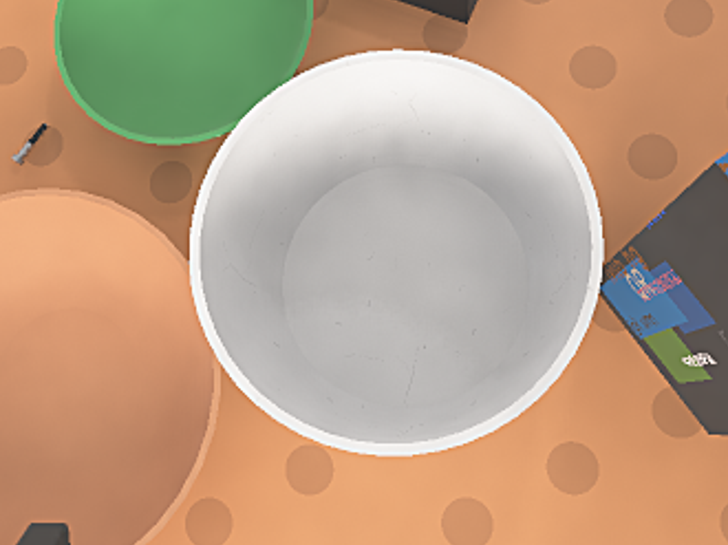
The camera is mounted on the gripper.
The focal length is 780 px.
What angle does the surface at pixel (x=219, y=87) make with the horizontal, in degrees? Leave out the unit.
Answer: 1
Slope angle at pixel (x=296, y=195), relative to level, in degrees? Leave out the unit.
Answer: 74
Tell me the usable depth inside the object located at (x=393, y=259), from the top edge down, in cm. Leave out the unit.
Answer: 8.6
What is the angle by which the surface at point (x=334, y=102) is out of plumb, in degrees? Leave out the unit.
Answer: 3
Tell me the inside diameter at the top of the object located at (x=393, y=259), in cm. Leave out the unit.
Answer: 13.5
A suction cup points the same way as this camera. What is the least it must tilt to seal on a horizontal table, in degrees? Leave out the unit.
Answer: 12
